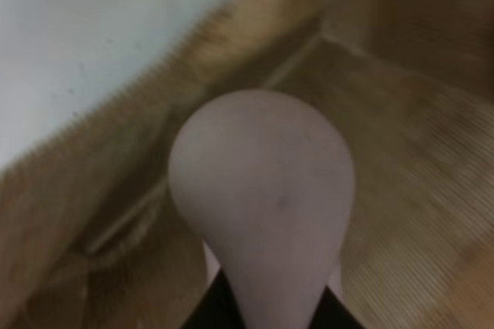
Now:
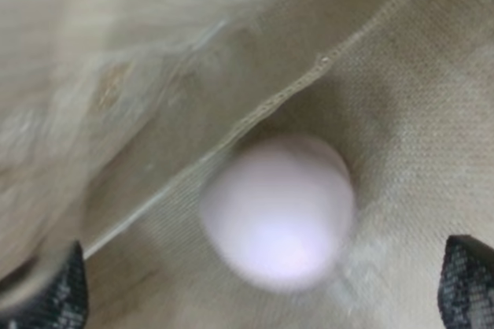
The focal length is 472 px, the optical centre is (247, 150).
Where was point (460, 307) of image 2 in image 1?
on the gripper
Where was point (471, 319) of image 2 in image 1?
on the gripper
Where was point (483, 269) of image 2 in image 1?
on the gripper
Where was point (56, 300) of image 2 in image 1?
on the gripper
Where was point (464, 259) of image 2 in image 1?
on the gripper
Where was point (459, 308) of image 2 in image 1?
on the gripper
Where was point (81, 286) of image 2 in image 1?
on the gripper
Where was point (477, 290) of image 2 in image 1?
on the gripper
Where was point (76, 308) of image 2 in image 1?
on the gripper
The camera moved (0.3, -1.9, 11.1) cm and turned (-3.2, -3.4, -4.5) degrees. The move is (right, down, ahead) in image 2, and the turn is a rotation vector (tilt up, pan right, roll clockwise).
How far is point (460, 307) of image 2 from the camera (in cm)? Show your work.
Same point in image 1: it moves with the camera, so can't triangulate
Estimated depth: about 11.2 cm
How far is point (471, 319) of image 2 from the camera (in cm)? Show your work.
Same point in image 1: it moves with the camera, so can't triangulate
Estimated depth: about 10.7 cm
